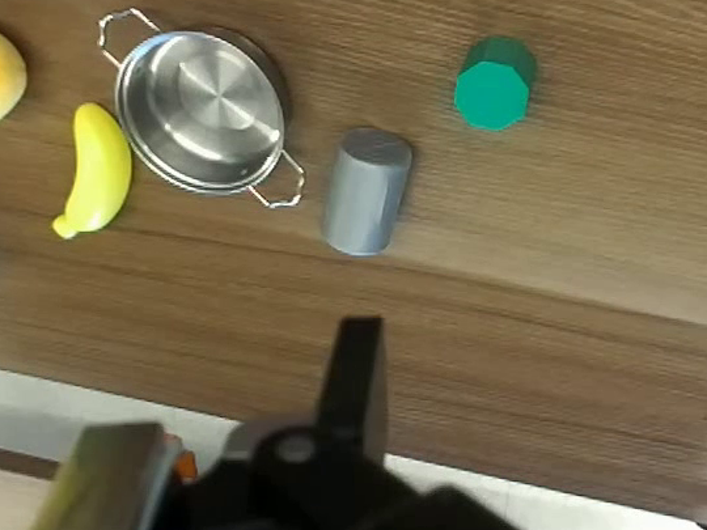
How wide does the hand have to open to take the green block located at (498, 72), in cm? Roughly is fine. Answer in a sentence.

The span of the green block located at (498, 72) from edge to edge is 4 centimeters.

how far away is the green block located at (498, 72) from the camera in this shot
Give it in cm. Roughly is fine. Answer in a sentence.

From where the picture was taken, the green block located at (498, 72) is about 48 centimeters away.

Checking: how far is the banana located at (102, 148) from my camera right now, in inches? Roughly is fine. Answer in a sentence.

Seen from the camera, the banana located at (102, 148) lies at a depth of 23 inches.

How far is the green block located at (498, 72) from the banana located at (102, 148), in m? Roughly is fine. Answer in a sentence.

The distance from the green block located at (498, 72) to the banana located at (102, 148) is 0.26 meters.

